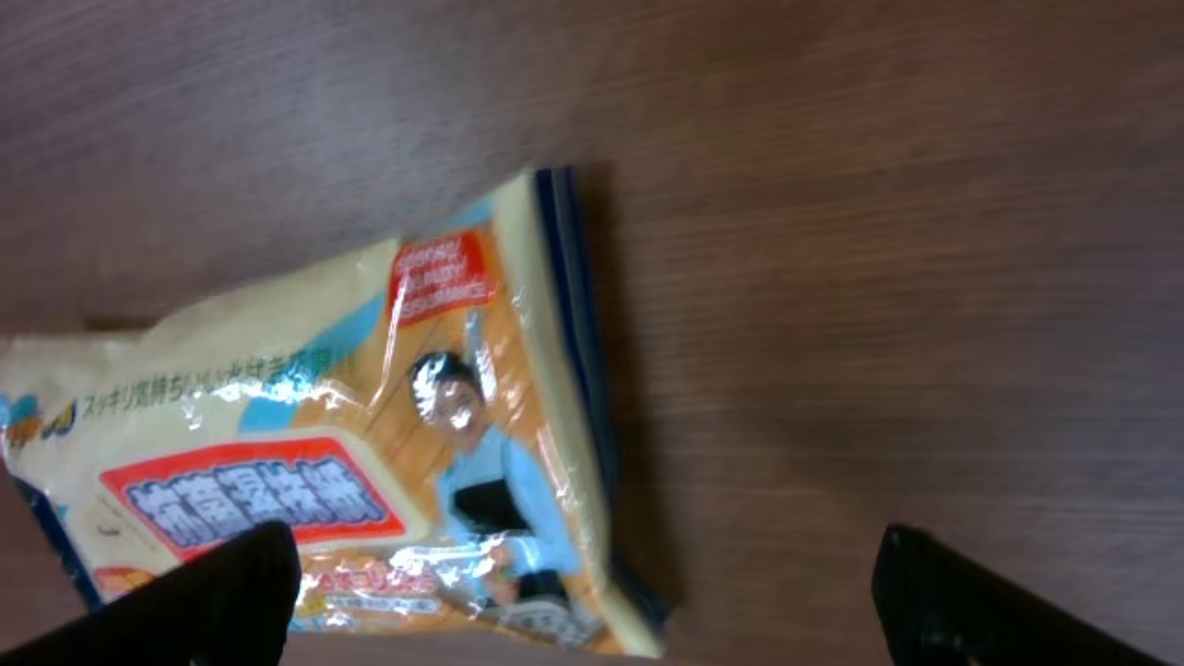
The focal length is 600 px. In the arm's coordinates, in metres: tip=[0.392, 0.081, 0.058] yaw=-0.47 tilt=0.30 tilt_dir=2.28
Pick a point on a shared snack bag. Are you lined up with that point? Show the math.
Shared snack bag: at (359, 400)
Where the gripper would land: (658, 388)
Error right in the image ≈ -0.068 m
Error up in the image ≈ 0.000 m
Image right, in the arm's axes = (cos(yaw), sin(yaw)) = (cos(-0.47), sin(-0.47)) = (0.892, -0.453)
Image up, in the arm's axes = (-sin(yaw), cos(yaw)) = (0.453, 0.892)
Move = error right * image right + error up * image up = -0.068 * (0.892, -0.453) + 0.000 * (0.453, 0.892) = (-0.061, 0.031) m
Target = tip + move = (0.392, 0.081) + (-0.061, 0.031) = (0.331, 0.112) m
Distance to move = sqrt((-0.061)^2 + 0.031^2) = 0.068 m
Lined up (within 0.02 m)? 0.068 >= 0.02, so no
